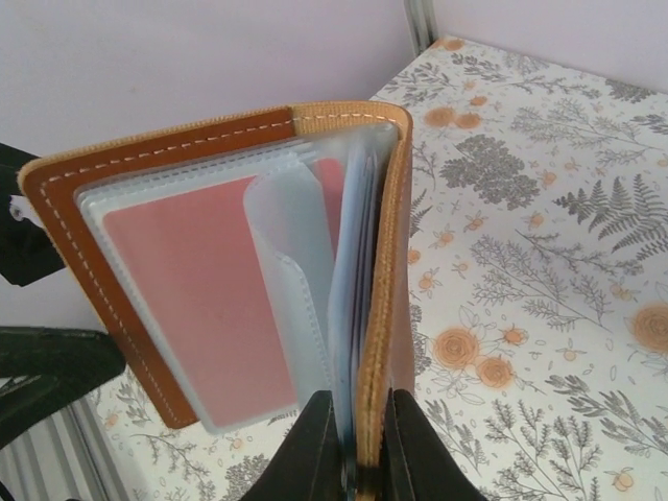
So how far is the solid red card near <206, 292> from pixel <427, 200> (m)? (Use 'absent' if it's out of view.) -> 0.436 m.
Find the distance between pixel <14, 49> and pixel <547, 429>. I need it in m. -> 0.575 m.
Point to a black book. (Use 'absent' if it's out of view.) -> absent
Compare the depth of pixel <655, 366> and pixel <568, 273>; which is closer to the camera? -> Pixel <655, 366>.
